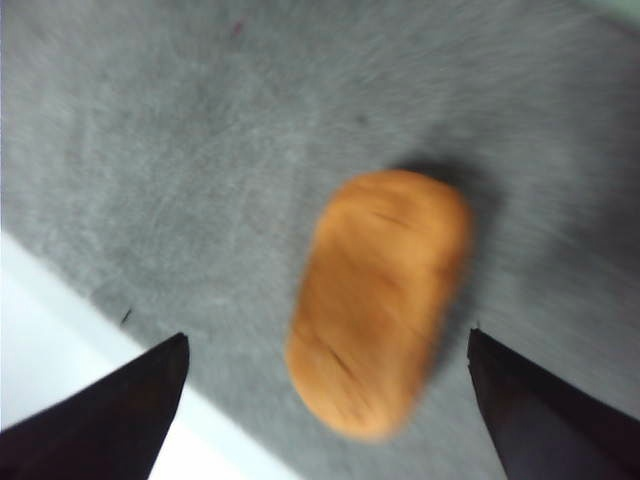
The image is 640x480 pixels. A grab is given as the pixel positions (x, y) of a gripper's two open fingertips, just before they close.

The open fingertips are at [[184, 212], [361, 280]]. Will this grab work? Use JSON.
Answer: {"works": false, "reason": "finger_hits_object"}

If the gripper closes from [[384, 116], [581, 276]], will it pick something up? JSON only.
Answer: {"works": false, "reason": "slips"}

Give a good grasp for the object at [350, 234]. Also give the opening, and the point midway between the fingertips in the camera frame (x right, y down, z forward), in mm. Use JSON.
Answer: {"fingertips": [[291, 255], [477, 320]], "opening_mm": 69, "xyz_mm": [18, 17, 160]}

